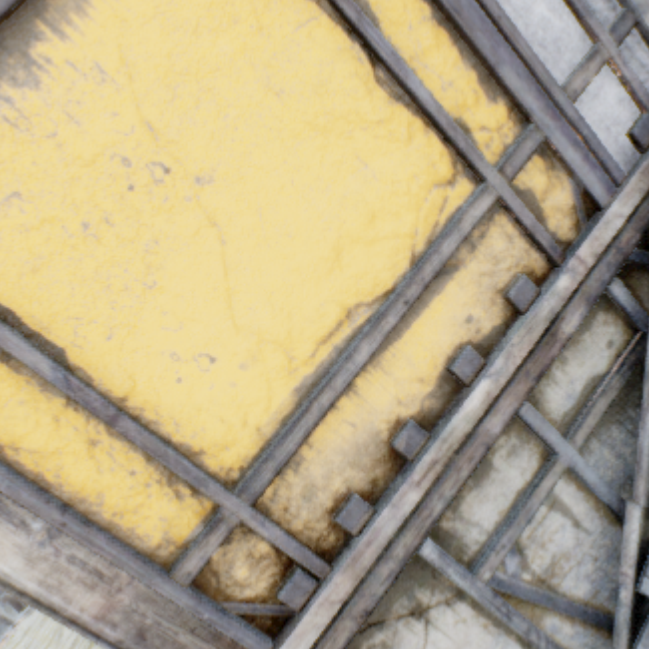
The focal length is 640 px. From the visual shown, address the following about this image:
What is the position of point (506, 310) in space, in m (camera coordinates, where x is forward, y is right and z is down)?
(2.94, 0.85, -0.06)

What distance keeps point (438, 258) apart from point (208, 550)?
152cm

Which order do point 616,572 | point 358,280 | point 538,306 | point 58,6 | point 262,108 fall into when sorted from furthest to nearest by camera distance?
point 616,572
point 538,306
point 358,280
point 262,108
point 58,6

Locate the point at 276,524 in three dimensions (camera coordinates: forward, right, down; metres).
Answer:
(2.61, -0.19, 0.82)

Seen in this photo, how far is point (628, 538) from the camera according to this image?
3131 millimetres

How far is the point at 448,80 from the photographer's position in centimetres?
274

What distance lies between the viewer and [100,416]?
2.33m

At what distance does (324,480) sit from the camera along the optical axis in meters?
2.69

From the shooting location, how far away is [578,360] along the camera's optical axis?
3068mm

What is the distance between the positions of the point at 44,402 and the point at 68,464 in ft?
0.79

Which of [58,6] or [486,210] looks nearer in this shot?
[58,6]

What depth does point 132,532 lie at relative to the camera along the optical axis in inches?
95.9

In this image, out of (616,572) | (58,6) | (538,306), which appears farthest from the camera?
(616,572)

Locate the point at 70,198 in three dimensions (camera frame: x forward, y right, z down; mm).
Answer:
(2276, -880, -439)

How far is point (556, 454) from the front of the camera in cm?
304

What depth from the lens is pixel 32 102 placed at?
2212 millimetres

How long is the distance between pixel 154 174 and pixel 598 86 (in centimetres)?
213

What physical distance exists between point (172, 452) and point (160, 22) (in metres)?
1.57

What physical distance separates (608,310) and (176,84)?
2233 mm

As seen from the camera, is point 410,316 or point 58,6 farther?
point 410,316

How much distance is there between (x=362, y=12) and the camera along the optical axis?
2.55 m

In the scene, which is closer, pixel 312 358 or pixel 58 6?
pixel 58 6

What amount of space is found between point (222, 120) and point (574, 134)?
5.40 feet
